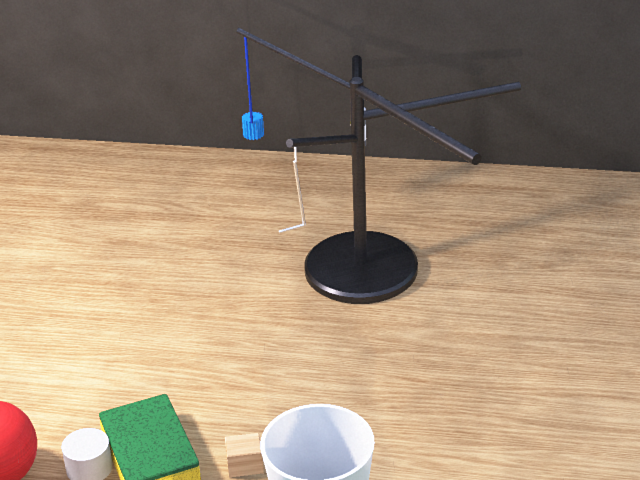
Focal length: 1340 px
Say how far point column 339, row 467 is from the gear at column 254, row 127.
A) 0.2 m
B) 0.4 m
B

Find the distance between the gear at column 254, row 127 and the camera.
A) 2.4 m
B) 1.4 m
B

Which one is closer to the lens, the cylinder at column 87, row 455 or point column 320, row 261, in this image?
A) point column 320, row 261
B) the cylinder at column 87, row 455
B

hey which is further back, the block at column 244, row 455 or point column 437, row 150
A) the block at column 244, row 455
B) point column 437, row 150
B

